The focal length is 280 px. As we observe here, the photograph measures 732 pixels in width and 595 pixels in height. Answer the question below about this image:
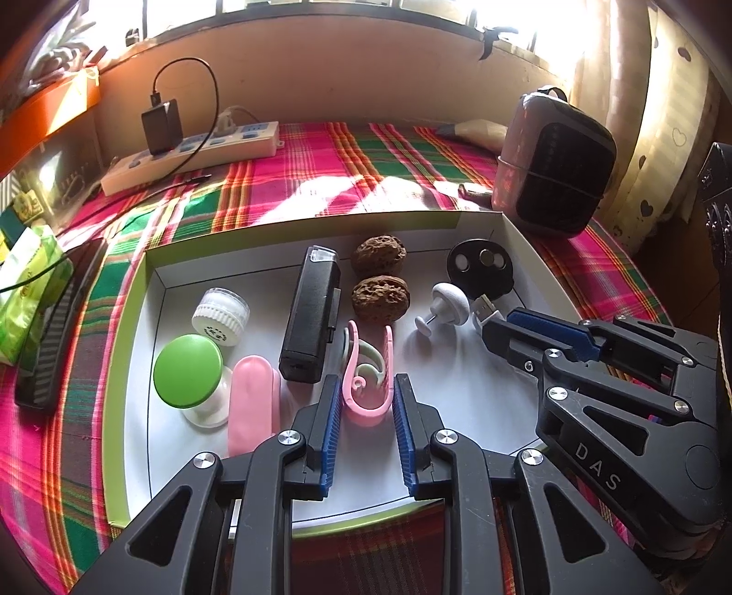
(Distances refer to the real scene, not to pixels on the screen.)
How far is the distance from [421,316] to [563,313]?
0.090 meters

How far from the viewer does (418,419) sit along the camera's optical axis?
3.41 inches

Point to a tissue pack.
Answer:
(21, 316)

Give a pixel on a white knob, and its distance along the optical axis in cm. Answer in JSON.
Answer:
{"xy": [451, 300], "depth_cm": 14.0}

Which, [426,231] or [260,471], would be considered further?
[426,231]

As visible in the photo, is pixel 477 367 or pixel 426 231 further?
pixel 426 231

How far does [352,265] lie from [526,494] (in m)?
0.138

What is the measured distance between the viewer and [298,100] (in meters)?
0.352

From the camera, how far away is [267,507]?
5.1cm

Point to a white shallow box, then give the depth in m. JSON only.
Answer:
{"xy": [137, 347], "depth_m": 0.109}

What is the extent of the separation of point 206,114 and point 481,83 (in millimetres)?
479

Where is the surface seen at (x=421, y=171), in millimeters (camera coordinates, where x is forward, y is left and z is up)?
(282, -62, 155)

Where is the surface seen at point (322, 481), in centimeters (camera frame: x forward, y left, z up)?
(6.6, 1.2, -4.7)

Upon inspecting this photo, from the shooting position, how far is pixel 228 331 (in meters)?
0.121

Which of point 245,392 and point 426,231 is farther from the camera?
point 426,231

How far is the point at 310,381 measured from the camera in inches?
4.95

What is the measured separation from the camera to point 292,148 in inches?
11.74

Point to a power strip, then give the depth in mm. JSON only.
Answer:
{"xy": [236, 148], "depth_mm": 256}

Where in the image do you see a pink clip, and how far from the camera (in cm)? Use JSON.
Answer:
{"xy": [368, 403], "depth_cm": 11.6}

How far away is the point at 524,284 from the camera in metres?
0.170

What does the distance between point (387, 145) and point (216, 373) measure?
34.5cm

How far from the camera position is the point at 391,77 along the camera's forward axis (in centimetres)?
34.2

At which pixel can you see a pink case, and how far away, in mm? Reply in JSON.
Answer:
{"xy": [254, 403], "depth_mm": 98}
